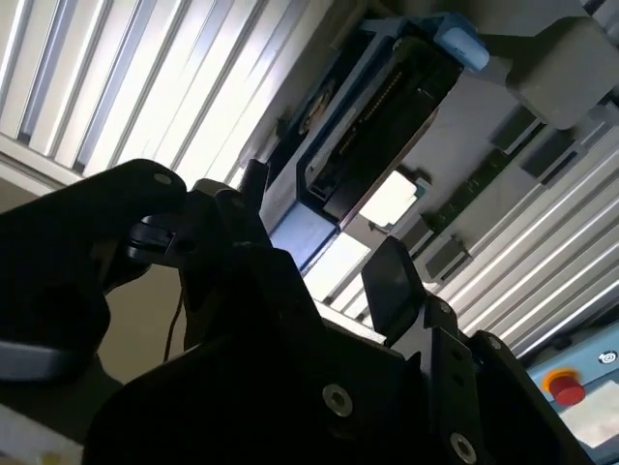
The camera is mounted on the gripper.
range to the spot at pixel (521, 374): 0.10 m
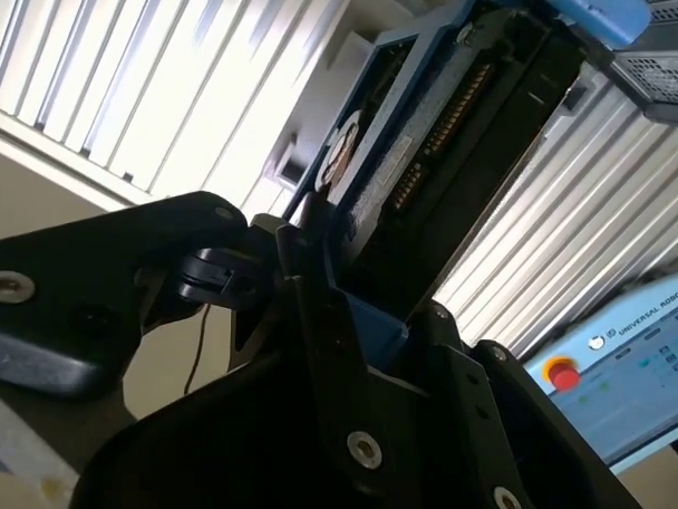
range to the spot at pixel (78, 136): 0.38 m
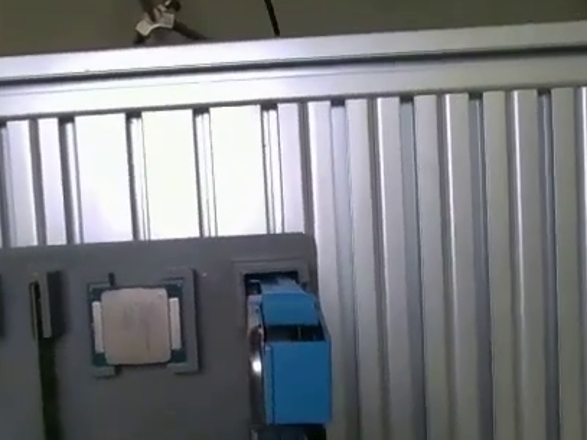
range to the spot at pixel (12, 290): 0.31 m
